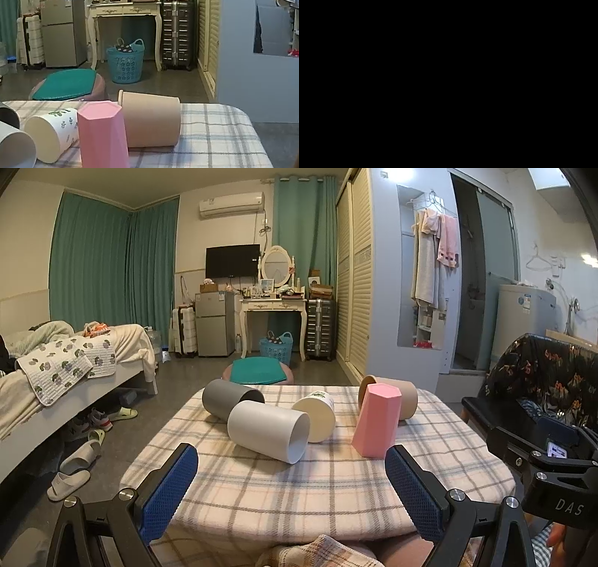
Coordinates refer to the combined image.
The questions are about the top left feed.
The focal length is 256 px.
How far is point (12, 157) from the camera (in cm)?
32.0
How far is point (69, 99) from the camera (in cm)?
70.4
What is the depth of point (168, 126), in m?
0.349
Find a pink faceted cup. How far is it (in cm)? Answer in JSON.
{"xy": [103, 151], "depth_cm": 28.3}
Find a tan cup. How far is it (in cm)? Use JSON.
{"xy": [152, 122], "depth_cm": 34.7}
